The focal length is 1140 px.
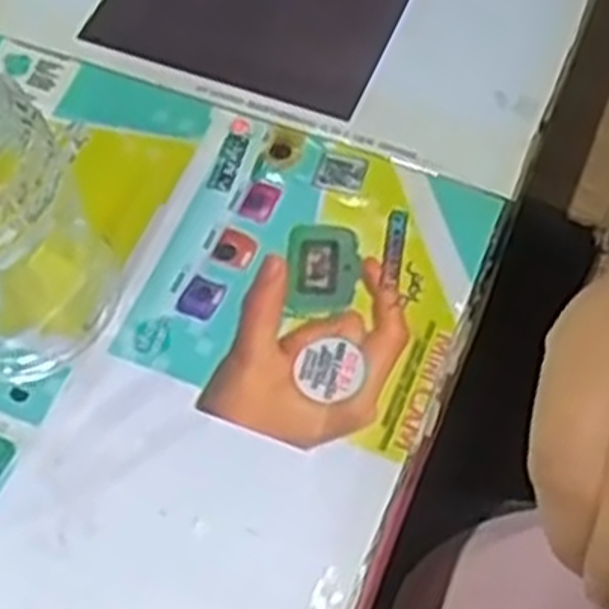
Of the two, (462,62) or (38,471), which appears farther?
(462,62)

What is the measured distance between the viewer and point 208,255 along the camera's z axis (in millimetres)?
501

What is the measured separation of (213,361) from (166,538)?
0.240 feet

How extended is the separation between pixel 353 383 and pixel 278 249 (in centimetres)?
7.2

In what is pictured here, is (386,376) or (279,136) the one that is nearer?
(386,376)

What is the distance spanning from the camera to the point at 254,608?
1.420 feet

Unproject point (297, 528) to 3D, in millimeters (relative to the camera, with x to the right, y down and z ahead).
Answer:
(-2, 84, 446)

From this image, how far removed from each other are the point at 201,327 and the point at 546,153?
0.254 m

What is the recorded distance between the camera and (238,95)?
53.6 cm

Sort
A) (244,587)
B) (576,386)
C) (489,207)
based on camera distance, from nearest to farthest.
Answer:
(576,386)
(244,587)
(489,207)

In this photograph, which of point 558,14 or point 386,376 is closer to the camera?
point 386,376

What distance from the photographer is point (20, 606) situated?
43.6cm

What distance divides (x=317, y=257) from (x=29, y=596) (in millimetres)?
176

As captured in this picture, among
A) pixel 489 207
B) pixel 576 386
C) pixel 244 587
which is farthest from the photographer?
pixel 489 207

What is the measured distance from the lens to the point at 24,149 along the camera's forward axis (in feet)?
1.292

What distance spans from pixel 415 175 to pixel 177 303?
120 millimetres

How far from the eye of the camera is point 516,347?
0.621 metres

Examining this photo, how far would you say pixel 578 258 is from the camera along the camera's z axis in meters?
0.614

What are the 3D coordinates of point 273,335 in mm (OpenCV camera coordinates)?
(-13, 12, 482)

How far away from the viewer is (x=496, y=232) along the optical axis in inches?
19.57

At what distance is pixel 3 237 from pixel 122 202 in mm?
120

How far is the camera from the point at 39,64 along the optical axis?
55.5cm

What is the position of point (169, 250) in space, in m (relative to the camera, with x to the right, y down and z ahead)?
(-0.059, -0.024, 0.504)
